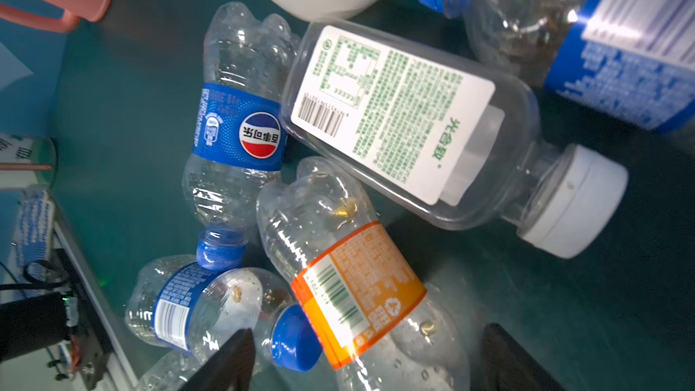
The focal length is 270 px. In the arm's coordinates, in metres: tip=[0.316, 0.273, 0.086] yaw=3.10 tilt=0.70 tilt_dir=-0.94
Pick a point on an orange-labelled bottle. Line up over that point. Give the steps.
Orange-labelled bottle: pixel (358, 291)
Spot straight below the gripper: (375, 322)
Offset right in the image ≈ -0.008 m
Offset up in the image ≈ 0.011 m
Image right, in the arm's axes = (cos(yaw), sin(yaw)) = (cos(3.10), sin(3.10)) = (-0.999, 0.042)
Image up, in the arm's axes = (-sin(yaw), cos(yaw)) = (-0.042, -0.999)
Move = offset right · image right + offset up · image up = -0.008 · (-0.999, 0.042) + 0.011 · (-0.042, -0.999) = (0.008, -0.011) m
New position = tip + move = (0.316, 0.273) + (0.008, -0.011) = (0.324, 0.262) m
Distance to move = √(0.008² + (-0.011)²) = 0.014 m
Lined up before the move (within 0.02 m)? 0.014 < 0.02, so yes
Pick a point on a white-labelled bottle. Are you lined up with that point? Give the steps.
White-labelled bottle: pixel (408, 125)
Spot straight below the gripper: (375, 322)
Offset right in the image ≈ 0.011 m
Offset up in the image ≈ 0.079 m
Image right, in the arm's axes = (cos(yaw), sin(yaw)) = (cos(3.10), sin(3.10)) = (-0.999, 0.042)
Image up, in the arm's axes = (-sin(yaw), cos(yaw)) = (-0.042, -0.999)
Move = offset right · image right + offset up · image up = 0.011 · (-0.999, 0.042) + 0.079 · (-0.042, -0.999) = (-0.014, -0.078) m
New position = tip + move = (0.316, 0.273) + (-0.014, -0.078) = (0.302, 0.195) m
Distance to move = √((-0.014)² + (-0.078)²) = 0.079 m
Lined up (within 0.02 m)? 0.079 ≥ 0.02, so no
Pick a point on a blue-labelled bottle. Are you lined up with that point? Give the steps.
Blue-labelled bottle: pixel (238, 129)
Spot straight below the gripper: (375, 322)
Offset right in the image ≈ -0.088 m
Offset up in the image ≈ 0.085 m
Image right, in the arm's axes = (cos(yaw), sin(yaw)) = (cos(3.10), sin(3.10)) = (-0.999, 0.042)
Image up, in the arm's axes = (-sin(yaw), cos(yaw)) = (-0.042, -0.999)
Move = offset right · image right + offset up · image up = -0.088 · (-0.999, 0.042) + 0.085 · (-0.042, -0.999) = (0.084, -0.089) m
New position = tip + move = (0.316, 0.273) + (0.084, -0.089) = (0.400, 0.184) m
Distance to move = √(0.084² + (-0.089)²) = 0.122 m
Lined up (within 0.02 m)? 0.122 ≥ 0.02, so no
